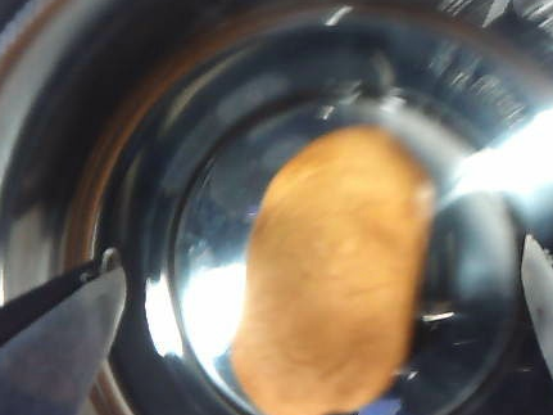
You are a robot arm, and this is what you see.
Estimate the straight-line distance from the gripper tips to the steamer. Use cm. Roughly is fine. 10
In this image, is the potato less than 5 centimetres from the tips of the fingers? Answer yes or no. yes
